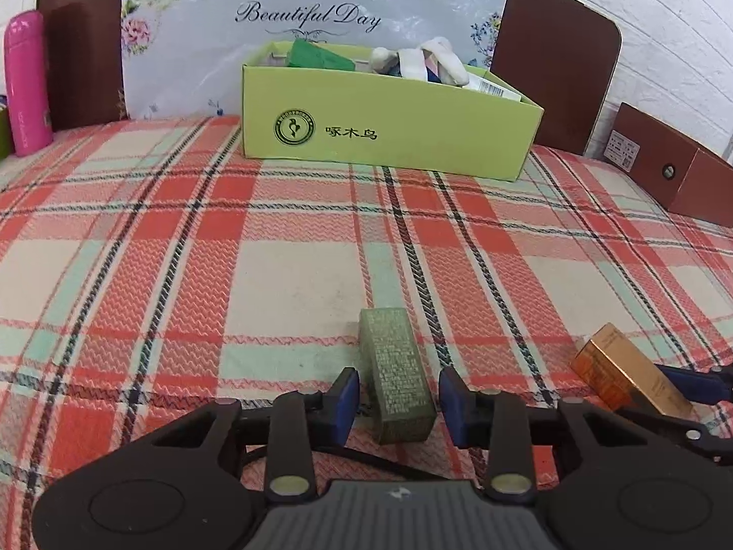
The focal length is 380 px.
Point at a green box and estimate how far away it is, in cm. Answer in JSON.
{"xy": [400, 377], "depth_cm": 14.1}
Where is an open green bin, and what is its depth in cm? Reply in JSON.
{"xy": [385, 129], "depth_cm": 31.3}
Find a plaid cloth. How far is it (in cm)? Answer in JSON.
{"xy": [284, 266], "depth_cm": 21.9}
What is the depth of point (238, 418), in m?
0.09
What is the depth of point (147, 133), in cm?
32.5
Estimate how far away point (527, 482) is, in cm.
6.0
